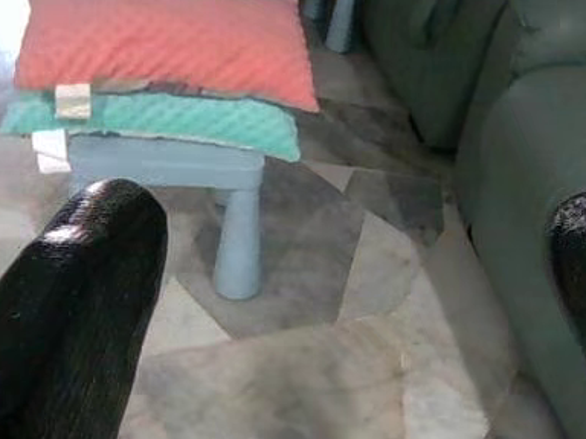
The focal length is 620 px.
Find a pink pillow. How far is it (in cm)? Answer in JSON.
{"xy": [232, 41], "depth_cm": 92.8}
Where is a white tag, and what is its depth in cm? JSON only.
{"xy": [74, 98], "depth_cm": 86.9}
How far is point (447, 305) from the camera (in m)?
1.20
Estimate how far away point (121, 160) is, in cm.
91.6
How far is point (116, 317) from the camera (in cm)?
8.1
